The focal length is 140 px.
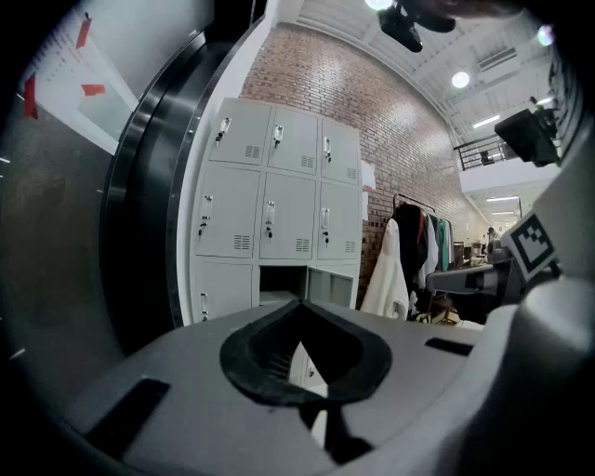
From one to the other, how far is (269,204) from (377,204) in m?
1.274

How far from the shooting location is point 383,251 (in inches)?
44.26

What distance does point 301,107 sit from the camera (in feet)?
3.567

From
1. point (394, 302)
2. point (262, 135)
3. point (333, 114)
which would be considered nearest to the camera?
point (262, 135)

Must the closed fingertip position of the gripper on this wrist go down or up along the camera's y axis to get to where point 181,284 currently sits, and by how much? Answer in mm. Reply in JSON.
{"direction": "down", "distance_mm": 161}

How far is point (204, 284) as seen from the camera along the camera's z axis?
0.551 metres

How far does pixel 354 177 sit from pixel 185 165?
2.846 feet

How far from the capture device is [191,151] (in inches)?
18.32

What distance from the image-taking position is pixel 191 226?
0.533 m

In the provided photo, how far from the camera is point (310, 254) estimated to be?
70.4 cm

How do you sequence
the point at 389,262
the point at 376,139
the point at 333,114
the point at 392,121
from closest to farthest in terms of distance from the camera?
1. the point at 389,262
2. the point at 333,114
3. the point at 376,139
4. the point at 392,121

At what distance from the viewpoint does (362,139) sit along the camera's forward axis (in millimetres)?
1324

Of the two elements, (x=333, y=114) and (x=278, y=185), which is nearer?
(x=278, y=185)

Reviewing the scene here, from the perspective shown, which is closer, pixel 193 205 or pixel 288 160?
pixel 193 205

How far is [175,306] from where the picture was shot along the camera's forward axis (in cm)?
39.9

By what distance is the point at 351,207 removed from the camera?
30.79 inches

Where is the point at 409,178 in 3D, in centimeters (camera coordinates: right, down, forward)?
(160.7, -82.4, 163.7)

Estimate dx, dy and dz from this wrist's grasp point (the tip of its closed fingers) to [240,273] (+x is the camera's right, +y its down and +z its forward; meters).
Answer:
(-0.272, 0.120, 0.490)

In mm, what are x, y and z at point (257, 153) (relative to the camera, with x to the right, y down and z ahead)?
(-201, -401, 614)

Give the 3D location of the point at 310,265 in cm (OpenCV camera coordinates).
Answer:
(6.0, 15.1, 70.2)

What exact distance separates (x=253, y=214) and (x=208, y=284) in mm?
381

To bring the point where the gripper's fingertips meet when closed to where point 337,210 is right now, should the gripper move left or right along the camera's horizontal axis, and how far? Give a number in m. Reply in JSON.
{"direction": "right", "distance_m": 0.205}

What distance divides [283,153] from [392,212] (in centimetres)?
147.3

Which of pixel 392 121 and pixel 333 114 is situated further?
pixel 392 121

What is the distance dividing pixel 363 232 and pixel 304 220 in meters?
0.892

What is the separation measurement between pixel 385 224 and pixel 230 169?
1.569 metres

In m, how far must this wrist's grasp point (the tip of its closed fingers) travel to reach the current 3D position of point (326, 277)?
0.533
